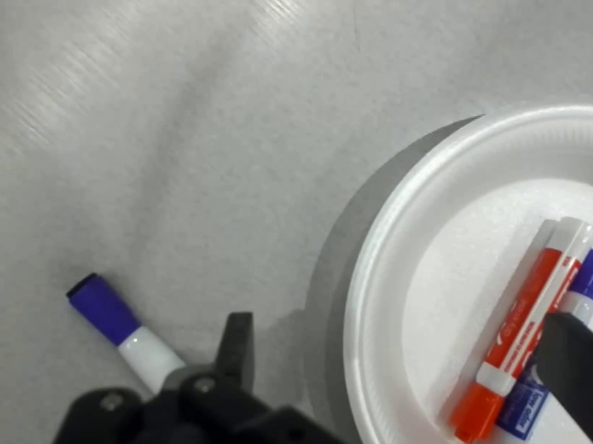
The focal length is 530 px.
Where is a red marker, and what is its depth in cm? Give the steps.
Position in the image: (525, 322)
Edge pixels: (461, 439), (581, 221)
Apparent span = √((581 - 461)² + (439 - 221)²) = 249 px
True span ≈ 12.0 cm
Distance from the camera = focal length · true span / apparent span = 530 · 12.0 / 249 = 25.5 cm
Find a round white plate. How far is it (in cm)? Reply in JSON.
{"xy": [365, 290], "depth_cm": 23.7}
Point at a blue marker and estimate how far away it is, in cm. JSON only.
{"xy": [583, 297], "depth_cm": 25.8}
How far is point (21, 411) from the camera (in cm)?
24.8
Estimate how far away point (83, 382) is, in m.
0.251
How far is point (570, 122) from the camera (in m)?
0.244
